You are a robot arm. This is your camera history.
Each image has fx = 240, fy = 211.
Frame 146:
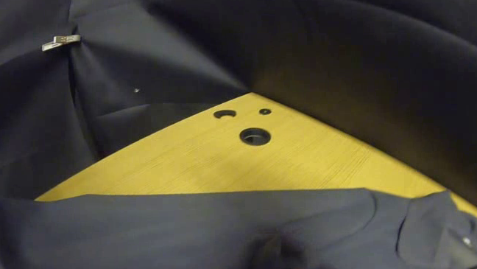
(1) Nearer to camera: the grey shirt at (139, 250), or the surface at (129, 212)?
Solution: The grey shirt at (139, 250).
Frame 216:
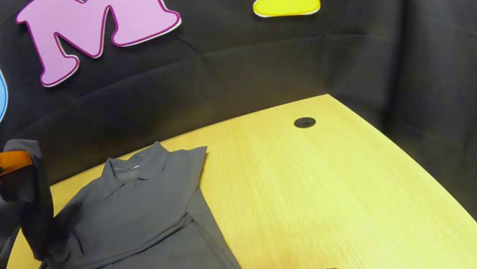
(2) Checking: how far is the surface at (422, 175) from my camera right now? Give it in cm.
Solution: Estimated at 31 cm.
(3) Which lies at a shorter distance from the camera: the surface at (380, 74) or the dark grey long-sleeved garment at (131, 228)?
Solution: The dark grey long-sleeved garment at (131, 228) is nearer the lens.
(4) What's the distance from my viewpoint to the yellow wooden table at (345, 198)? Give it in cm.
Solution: Close to 32 cm.
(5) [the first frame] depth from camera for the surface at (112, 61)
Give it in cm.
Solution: It's roughly 61 cm from the lens.
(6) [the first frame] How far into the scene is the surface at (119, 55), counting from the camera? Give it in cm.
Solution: It's roughly 59 cm from the lens.
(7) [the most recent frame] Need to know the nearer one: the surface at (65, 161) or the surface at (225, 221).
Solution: That's the surface at (225, 221).
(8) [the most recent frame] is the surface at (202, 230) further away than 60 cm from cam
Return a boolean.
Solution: false
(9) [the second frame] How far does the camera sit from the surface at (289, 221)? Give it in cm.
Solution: I'd say 32 cm.
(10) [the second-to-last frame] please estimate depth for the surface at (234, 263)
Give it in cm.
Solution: About 19 cm.
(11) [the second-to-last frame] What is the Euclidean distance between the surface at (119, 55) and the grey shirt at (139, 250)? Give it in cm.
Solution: Best guess: 61 cm.
